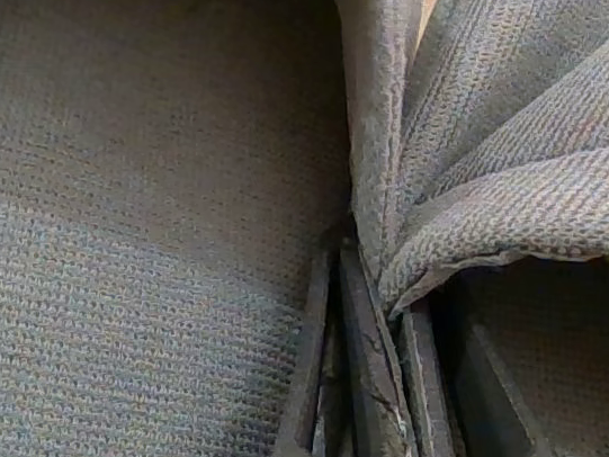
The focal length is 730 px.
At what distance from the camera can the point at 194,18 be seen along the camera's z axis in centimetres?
16.0

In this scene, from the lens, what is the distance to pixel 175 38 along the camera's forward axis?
0.158 m

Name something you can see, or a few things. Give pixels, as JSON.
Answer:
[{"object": "slippers", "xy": [51, 313]}]

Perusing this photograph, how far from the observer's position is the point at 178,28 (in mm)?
159

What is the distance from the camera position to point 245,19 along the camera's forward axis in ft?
0.533

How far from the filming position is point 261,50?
0.532 ft

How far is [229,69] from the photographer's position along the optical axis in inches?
6.29
